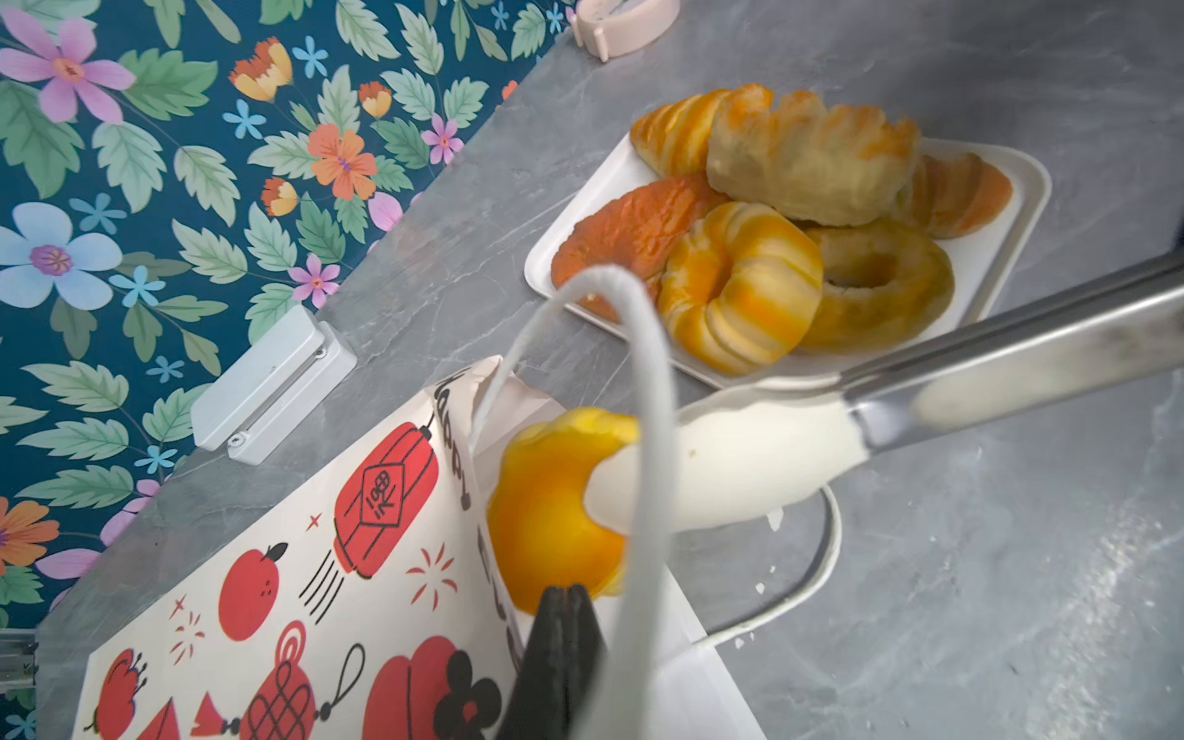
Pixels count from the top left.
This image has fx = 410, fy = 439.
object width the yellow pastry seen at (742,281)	3.5 in
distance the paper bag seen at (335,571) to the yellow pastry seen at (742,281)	10.4 in
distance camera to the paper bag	9.1 in
